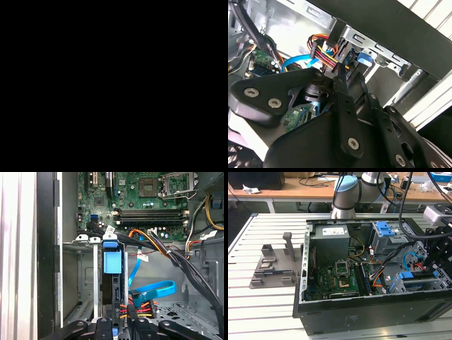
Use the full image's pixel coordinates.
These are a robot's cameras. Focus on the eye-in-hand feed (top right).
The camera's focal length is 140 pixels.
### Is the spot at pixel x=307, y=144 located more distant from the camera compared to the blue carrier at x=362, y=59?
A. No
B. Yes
A

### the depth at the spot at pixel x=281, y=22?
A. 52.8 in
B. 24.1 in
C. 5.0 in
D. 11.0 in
D

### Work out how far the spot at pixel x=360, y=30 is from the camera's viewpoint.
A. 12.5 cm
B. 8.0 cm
A

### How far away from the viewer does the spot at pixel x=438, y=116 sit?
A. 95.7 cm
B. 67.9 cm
B

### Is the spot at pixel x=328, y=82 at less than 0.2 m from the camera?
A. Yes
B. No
A

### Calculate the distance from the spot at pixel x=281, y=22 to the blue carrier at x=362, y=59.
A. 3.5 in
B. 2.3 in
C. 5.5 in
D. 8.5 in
D

